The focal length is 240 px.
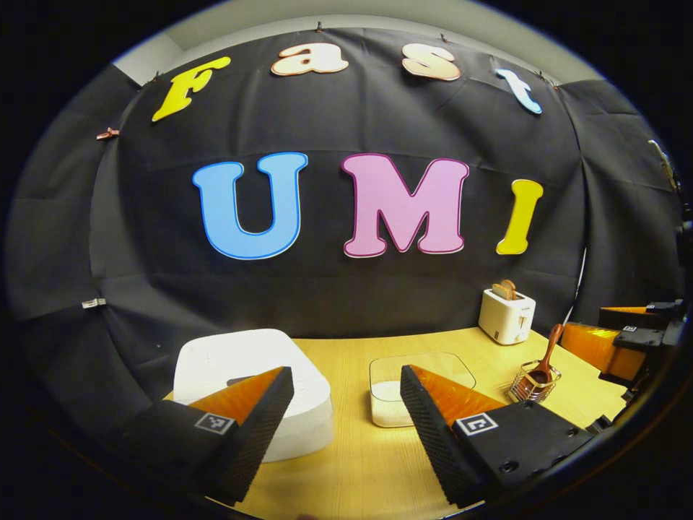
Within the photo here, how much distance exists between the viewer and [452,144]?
0.525 meters

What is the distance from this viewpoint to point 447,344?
0.653 m

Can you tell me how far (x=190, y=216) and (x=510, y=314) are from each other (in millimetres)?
997

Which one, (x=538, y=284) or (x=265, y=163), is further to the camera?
(x=538, y=284)

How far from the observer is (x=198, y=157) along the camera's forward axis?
1.663 ft

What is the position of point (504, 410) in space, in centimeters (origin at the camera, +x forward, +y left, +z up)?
(5.9, -6.7, -7.1)

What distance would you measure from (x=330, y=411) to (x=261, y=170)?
0.608 meters

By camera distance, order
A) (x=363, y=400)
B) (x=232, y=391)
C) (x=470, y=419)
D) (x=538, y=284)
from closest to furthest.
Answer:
(x=470, y=419)
(x=232, y=391)
(x=363, y=400)
(x=538, y=284)

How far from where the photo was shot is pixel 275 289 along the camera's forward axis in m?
0.646

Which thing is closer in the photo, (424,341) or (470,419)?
(470,419)

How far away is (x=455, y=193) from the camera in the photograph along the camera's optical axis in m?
0.568

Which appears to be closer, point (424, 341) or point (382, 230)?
point (382, 230)

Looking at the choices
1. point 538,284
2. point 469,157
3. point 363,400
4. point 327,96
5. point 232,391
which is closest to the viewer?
point 232,391

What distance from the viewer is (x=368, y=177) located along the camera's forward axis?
0.554 m

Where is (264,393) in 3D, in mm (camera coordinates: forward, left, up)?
(99, 44, -81)

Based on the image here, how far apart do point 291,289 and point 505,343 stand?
70.4cm

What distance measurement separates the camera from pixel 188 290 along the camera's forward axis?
2.042 feet

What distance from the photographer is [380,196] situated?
22.50 inches

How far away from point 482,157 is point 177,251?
98.0cm

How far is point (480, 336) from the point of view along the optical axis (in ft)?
2.185

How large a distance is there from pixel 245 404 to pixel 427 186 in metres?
0.624

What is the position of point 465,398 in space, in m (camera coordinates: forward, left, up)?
(0.085, -0.060, -0.078)

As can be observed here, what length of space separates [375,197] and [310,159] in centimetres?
20.2
